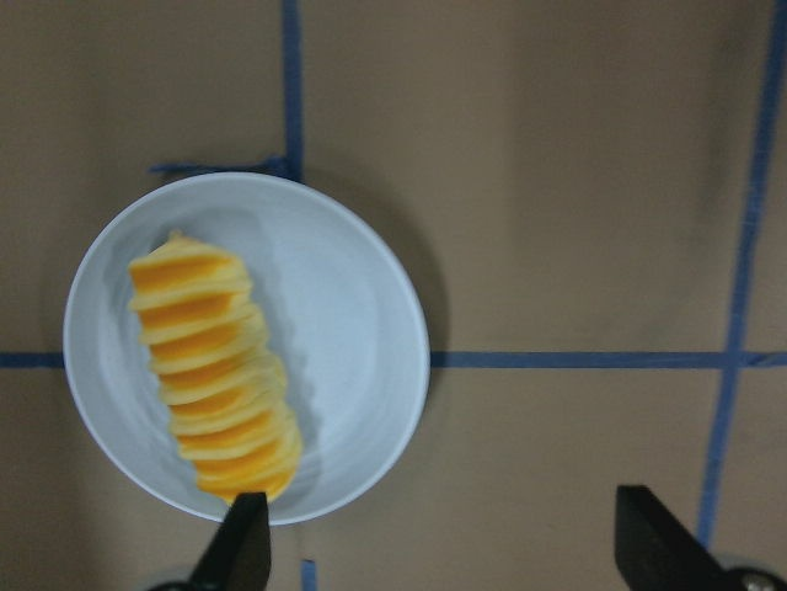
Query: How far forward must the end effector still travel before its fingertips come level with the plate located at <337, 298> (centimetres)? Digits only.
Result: 16.9
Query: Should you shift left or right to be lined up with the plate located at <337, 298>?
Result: left
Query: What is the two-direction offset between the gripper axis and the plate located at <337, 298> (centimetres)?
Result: left by 4.6 and up by 3.8
